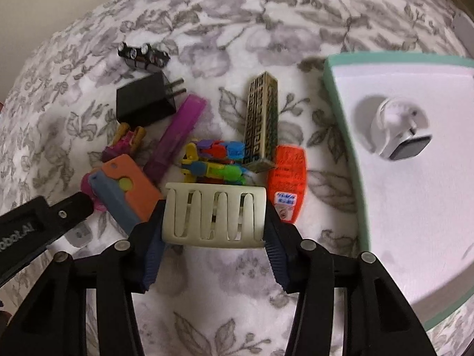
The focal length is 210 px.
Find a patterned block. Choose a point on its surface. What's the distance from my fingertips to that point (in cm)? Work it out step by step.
Where the fingertips would meet: at (214, 209), depth ≈ 12.9 cm
Patterned block: at (262, 124), depth ≈ 13.9 cm
Ahead = object depth - fingertip depth = 13.9 - 12.9 = 1.0 cm
Right of the fingertips ≈ 3.2 cm
Down from the fingertips ≈ -5.3 cm
Total distance = √(ahead² + right² + down²) = √(1.0² + 3.2² + (-5.3)²) = 6.3 cm
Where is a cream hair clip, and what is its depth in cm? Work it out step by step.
Position in the image: (213, 215)
Opposite edges: (165, 213), (265, 219)
Apparent size = √((265 - 165)² + (219 - 213)²) = 100 px
Physical size ≈ 4.9 cm
Depth = focal length · physical size / apparent size = 210 · 4.9 / 100 = 10.3 cm
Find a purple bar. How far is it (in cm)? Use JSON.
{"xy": [176, 137], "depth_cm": 17.7}
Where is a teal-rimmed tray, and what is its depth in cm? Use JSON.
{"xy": [340, 116], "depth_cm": 13.4}
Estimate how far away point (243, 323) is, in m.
0.118
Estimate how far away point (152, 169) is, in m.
0.171
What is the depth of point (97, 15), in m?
0.363
